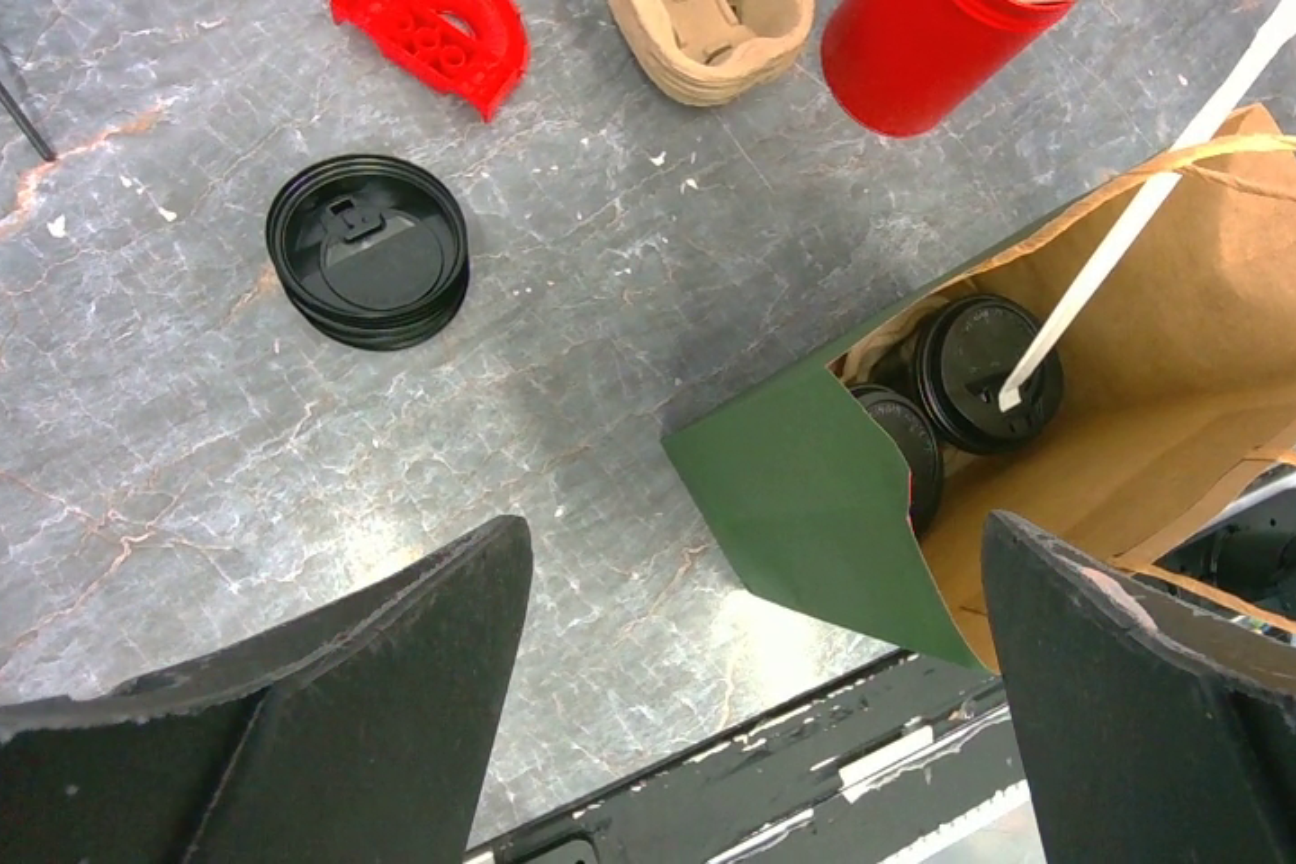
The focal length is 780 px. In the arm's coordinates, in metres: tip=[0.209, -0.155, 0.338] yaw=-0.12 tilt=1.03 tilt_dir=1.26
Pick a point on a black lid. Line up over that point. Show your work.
Black lid: pixel (366, 220)
Spot straight below the gripper: (590, 527)
Offset right in the picture ~ -0.122 m
Offset up in the picture ~ 0.159 m
Picture right, in the arm's axes = (cos(yaw), sin(yaw)) = (cos(-0.12), sin(-0.12)) = (0.993, -0.120)
Picture up, in the arm's axes = (-sin(yaw), cos(yaw)) = (0.120, 0.993)
Move = offset right * picture right + offset up * picture up = -0.122 * (0.993, -0.120) + 0.159 * (0.120, 0.993) = (-0.102, 0.173) m
Goal = tip + move = (0.209, -0.155) + (-0.102, 0.173) = (0.107, 0.018) m
Length of the move = sqrt((-0.102)**2 + 0.173**2) = 0.201 m
Lined up to begin with (within 0.02 m)? 0.201 >= 0.02, so no
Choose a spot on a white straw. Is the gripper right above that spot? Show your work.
White straw: pixel (1235, 85)
Spot straight below the gripper: (590, 527)
Offset right in the picture ~ 0.174 m
Offset up in the picture ~ 0.142 m
Picture right, in the arm's axes = (cos(yaw), sin(yaw)) = (cos(-0.12), sin(-0.12)) = (0.993, -0.120)
Picture up, in the arm's axes = (-sin(yaw), cos(yaw)) = (0.120, 0.993)
Move = offset right * picture right + offset up * picture up = 0.174 * (0.993, -0.120) + 0.142 * (0.120, 0.993) = (0.190, 0.120) m
Goal = tip + move = (0.209, -0.155) + (0.190, 0.120) = (0.399, -0.035) m
Length of the move = sqrt(0.190**2 + 0.120**2) = 0.225 m
Lined up (within 0.02 m)? 0.225 >= 0.02, so no
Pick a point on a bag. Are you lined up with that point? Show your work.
Bag: pixel (1224, 341)
Spot straight below the gripper: (590, 527)
Offset right in the picture ~ 0.255 m
Offset up in the picture ~ 0.081 m
Picture right, in the arm's axes = (cos(yaw), sin(yaw)) = (cos(-0.12), sin(-0.12)) = (0.993, -0.120)
Picture up, in the arm's axes = (-sin(yaw), cos(yaw)) = (0.120, 0.993)
Move = offset right * picture right + offset up * picture up = 0.255 * (0.993, -0.120) + 0.081 * (0.120, 0.993) = (0.263, 0.050) m
Goal = tip + move = (0.209, -0.155) + (0.263, 0.050) = (0.472, -0.105) m
Length of the move = sqrt(0.263**2 + 0.050**2) = 0.268 m
Lined up (within 0.02 m)? 0.268 >= 0.02, so no
